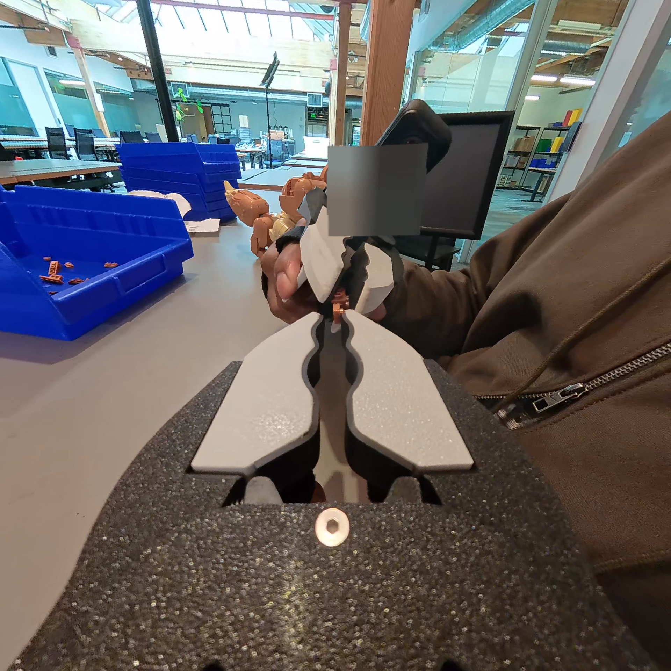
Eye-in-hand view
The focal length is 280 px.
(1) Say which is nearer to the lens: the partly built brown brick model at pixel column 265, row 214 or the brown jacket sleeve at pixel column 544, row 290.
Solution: That's the brown jacket sleeve.
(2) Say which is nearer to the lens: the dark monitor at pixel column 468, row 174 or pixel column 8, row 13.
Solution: That's the dark monitor at pixel column 468, row 174.
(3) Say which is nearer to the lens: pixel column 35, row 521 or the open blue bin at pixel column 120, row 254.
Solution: That's pixel column 35, row 521.
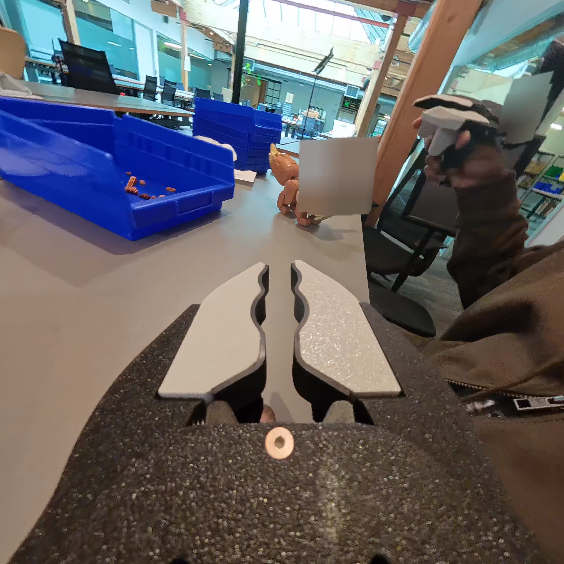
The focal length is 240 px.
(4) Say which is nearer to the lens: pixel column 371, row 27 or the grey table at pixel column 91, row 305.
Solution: That's the grey table at pixel column 91, row 305.
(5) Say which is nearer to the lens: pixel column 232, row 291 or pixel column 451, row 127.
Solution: That's pixel column 232, row 291.
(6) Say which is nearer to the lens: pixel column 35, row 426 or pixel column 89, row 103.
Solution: That's pixel column 35, row 426.
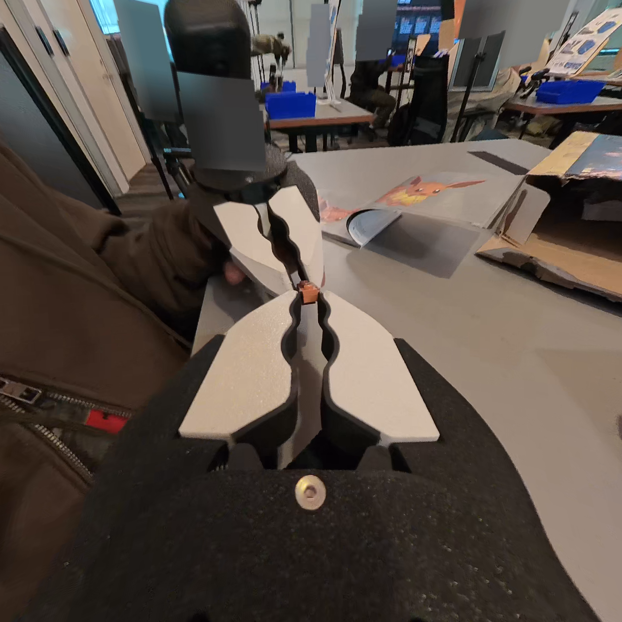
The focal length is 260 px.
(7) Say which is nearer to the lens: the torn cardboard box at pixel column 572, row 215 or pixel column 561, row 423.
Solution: That's pixel column 561, row 423.
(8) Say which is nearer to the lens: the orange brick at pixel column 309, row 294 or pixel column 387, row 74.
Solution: That's the orange brick at pixel column 309, row 294.
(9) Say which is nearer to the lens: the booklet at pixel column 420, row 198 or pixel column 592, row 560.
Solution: That's pixel column 592, row 560.
